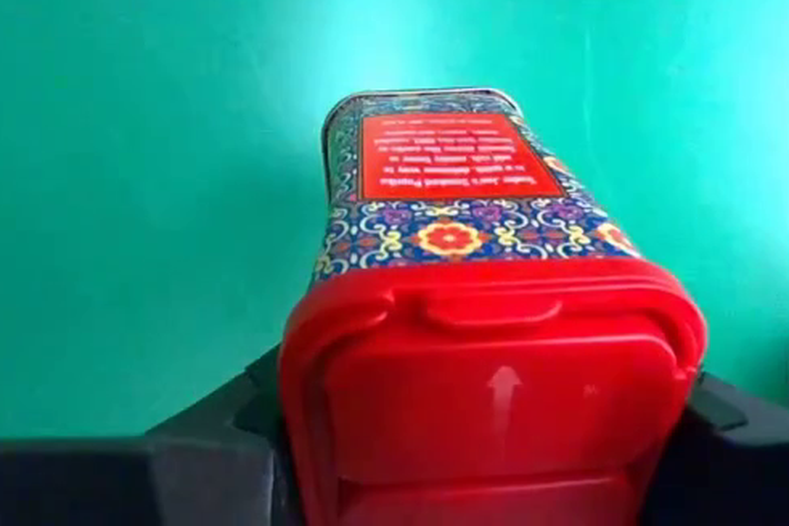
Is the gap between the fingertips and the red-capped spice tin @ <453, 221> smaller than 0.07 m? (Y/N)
Y
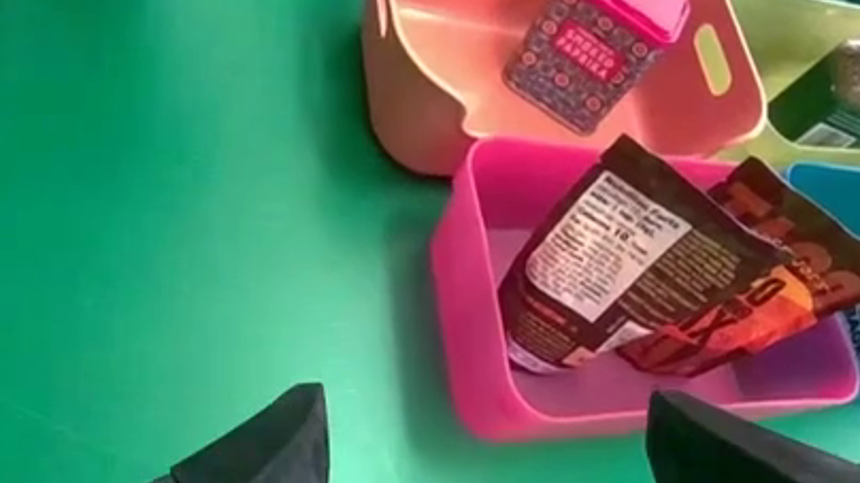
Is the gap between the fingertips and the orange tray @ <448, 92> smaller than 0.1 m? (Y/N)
N
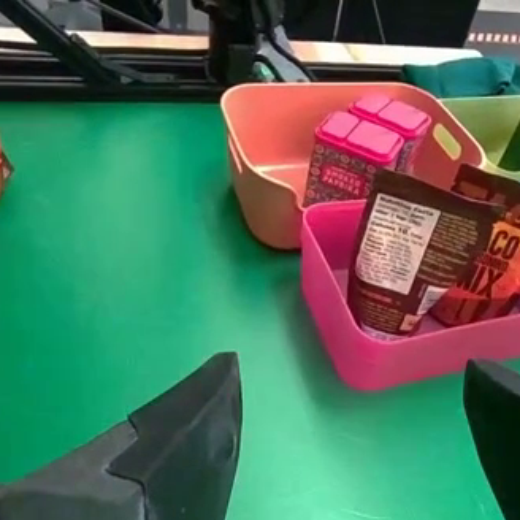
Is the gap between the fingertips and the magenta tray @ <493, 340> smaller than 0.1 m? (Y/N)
N
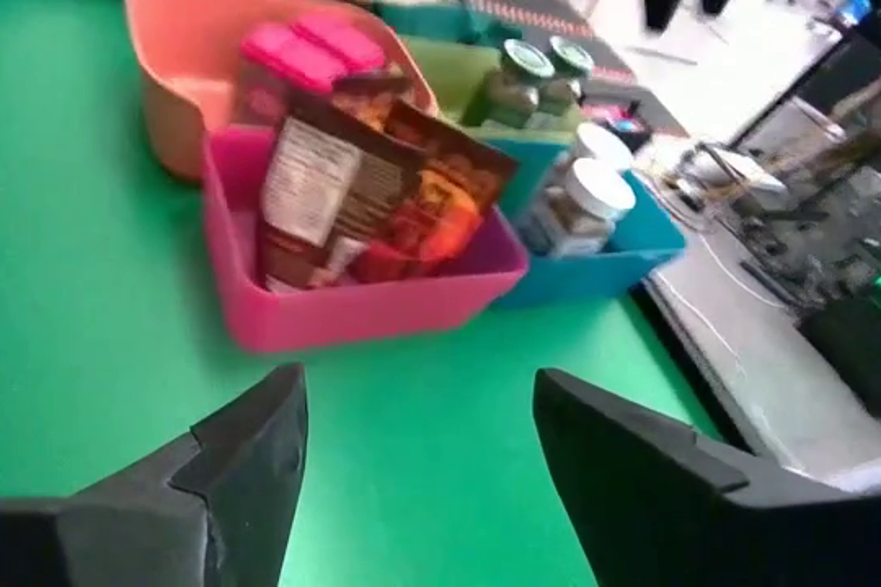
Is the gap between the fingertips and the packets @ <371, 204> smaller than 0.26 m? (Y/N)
Y
